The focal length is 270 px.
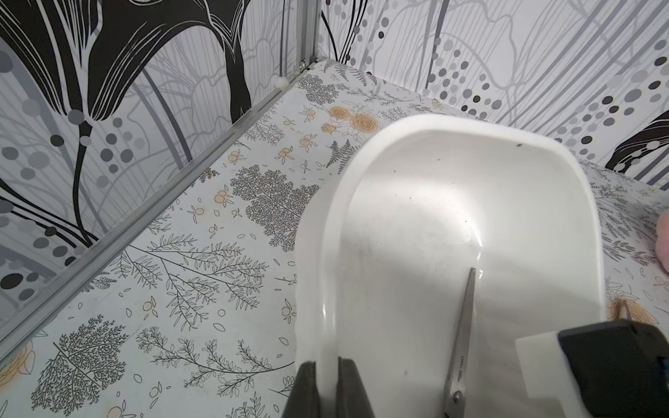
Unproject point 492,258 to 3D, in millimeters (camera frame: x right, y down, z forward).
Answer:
(103, 31, 181)

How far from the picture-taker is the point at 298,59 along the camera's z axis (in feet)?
1.656

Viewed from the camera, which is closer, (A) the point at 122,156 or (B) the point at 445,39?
(A) the point at 122,156

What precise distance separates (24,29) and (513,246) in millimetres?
352

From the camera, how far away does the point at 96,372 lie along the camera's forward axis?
190mm

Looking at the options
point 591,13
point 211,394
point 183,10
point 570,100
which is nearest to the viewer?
point 211,394

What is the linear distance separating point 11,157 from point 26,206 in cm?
4.4

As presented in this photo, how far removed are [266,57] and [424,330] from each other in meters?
0.429

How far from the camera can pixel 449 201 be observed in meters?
0.174

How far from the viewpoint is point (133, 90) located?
0.868ft

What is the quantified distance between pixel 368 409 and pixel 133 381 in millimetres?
211

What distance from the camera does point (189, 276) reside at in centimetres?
23.9

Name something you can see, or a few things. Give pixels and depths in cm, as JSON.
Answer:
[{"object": "white storage box", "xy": [453, 122], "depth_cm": 11.2}]

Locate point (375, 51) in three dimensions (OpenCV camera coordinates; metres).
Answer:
(0.068, -0.247, 0.468)

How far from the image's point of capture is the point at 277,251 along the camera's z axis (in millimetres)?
267

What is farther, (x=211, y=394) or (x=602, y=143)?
(x=602, y=143)

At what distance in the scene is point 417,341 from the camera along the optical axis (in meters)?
0.159

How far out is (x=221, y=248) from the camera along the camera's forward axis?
0.259 m
